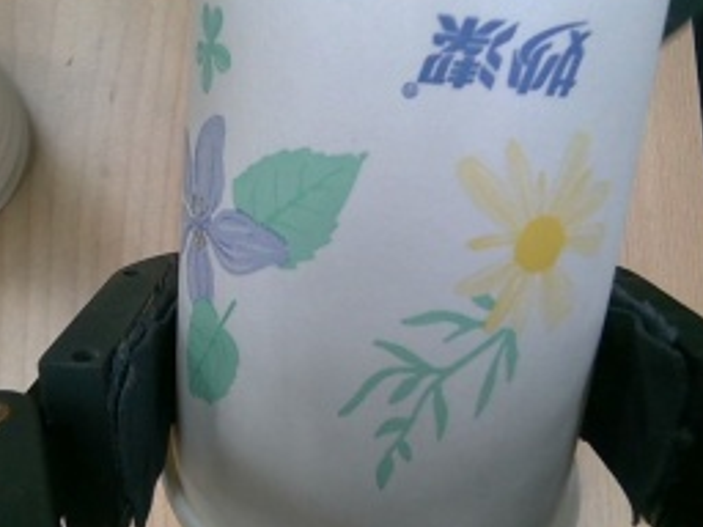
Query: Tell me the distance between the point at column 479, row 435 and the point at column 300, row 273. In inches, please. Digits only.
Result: 1.2
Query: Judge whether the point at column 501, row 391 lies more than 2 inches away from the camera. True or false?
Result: True
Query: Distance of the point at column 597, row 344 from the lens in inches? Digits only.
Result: 3.4
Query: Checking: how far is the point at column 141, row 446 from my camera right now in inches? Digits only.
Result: 3.1
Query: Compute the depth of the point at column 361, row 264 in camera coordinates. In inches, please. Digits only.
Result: 2.6
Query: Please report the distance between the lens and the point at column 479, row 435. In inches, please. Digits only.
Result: 2.9
